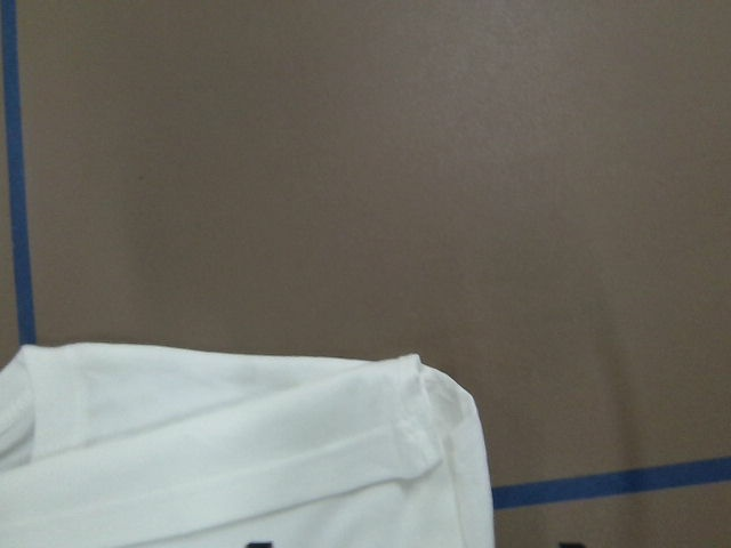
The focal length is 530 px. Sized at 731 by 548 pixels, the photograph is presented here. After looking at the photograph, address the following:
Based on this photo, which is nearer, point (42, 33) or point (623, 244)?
point (623, 244)

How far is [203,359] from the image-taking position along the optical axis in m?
0.257

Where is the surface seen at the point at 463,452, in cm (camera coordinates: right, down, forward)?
(4.3, 8.1, 23.6)

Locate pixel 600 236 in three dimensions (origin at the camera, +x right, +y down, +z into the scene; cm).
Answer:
(10.8, -1.6, 24.5)

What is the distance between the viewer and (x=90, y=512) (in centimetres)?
25.5

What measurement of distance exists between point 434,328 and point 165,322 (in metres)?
0.136

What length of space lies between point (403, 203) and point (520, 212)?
0.055 metres

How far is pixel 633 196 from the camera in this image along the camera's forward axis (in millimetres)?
245

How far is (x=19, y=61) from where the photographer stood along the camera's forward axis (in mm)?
300

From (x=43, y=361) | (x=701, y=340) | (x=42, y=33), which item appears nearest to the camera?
(x=701, y=340)

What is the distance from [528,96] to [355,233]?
0.107 m

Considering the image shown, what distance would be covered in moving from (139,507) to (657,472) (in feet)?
0.780

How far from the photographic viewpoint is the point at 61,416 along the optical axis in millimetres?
265

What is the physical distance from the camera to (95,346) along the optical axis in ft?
0.873

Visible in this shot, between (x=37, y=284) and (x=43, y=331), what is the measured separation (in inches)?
1.01

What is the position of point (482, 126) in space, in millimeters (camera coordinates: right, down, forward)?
(57, -72, 258)

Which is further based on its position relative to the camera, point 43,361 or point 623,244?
point 43,361

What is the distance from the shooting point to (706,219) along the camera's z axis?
24.0 centimetres

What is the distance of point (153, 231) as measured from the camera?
0.903ft

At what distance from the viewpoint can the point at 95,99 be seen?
29.0 cm

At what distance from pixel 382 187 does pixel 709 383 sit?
0.172 metres

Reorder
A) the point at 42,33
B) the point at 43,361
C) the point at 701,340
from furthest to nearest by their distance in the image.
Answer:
the point at 42,33, the point at 43,361, the point at 701,340

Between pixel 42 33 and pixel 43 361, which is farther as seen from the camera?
pixel 42 33
